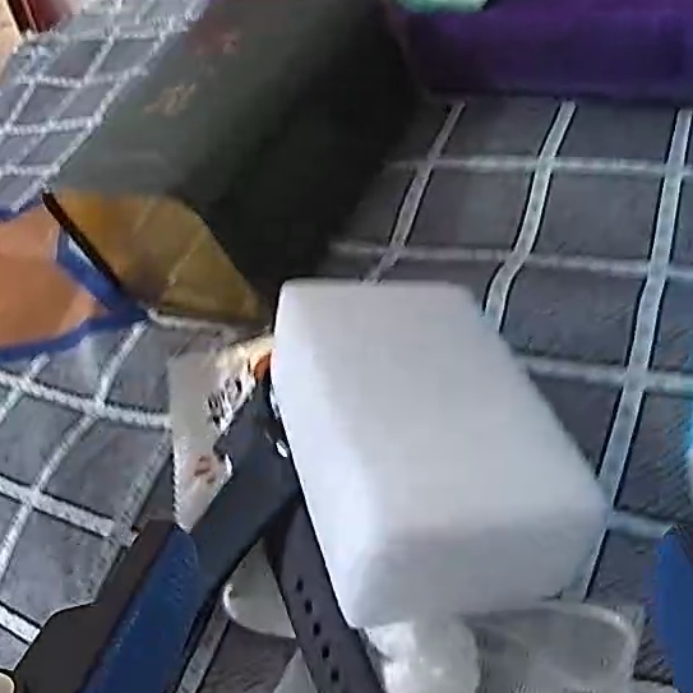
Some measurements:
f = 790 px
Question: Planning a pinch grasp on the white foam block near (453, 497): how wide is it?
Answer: about 5 cm

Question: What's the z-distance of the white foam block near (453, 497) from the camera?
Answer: about 14 cm

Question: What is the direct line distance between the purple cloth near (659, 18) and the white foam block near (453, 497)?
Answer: about 17 cm

